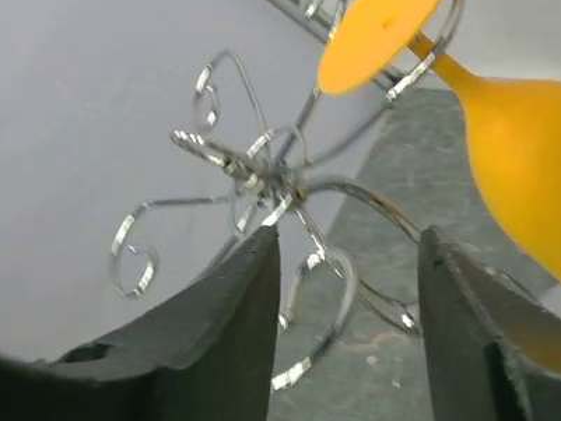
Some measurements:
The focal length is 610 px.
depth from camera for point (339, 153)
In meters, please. 0.862 m
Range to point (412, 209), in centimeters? 68.9 cm
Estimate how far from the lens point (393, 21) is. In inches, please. 8.2 in
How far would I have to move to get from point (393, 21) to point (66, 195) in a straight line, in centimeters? 59.8 cm
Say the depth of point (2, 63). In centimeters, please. 67.3 cm
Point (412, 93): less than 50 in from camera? Yep
